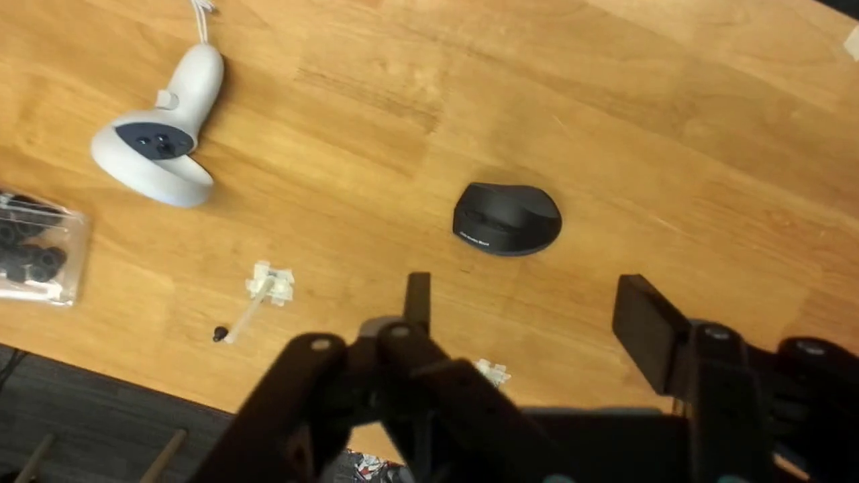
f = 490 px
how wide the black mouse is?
6.6 centimetres

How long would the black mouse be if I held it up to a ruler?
10.3 centimetres

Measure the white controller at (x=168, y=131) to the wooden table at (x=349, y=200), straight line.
16.5 centimetres

